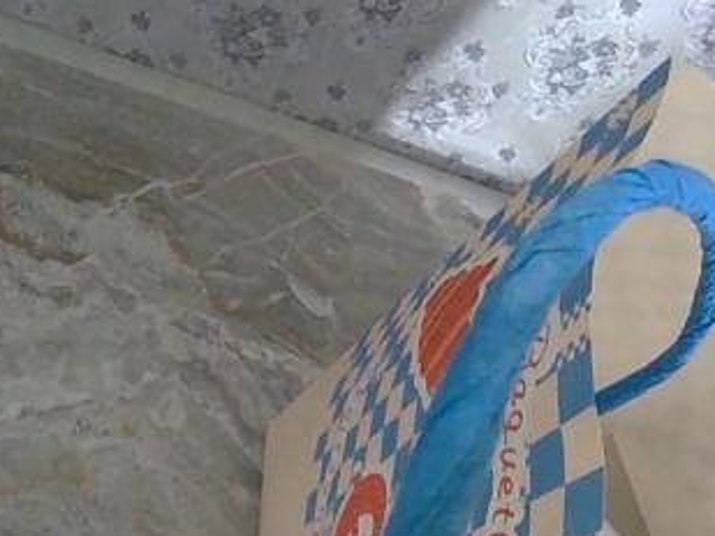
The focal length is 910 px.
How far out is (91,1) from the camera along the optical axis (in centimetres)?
51.6

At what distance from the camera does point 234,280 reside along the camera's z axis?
0.478m

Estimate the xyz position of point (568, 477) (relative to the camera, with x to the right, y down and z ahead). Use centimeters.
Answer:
(3.8, 3.8, 15.9)

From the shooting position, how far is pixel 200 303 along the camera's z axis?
0.463m

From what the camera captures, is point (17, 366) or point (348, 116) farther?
point (348, 116)

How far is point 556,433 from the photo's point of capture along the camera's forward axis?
0.546 feet

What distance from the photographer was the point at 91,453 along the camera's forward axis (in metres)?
0.404

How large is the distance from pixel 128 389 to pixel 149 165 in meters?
0.130

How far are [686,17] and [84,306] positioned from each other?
1.121 ft

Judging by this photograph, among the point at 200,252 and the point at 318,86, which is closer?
the point at 200,252

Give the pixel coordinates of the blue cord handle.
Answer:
(521,299)

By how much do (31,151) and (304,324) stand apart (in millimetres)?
162

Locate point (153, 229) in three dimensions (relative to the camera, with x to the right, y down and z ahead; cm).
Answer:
(-10.4, -1.8, 47.5)

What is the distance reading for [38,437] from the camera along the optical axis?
0.399 meters

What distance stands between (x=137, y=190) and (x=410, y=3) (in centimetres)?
17.4

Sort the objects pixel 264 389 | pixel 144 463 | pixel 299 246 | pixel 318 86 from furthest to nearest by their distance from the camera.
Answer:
pixel 318 86
pixel 299 246
pixel 264 389
pixel 144 463

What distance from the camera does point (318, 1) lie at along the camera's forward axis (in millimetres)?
501

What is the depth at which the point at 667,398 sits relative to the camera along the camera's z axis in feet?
1.252
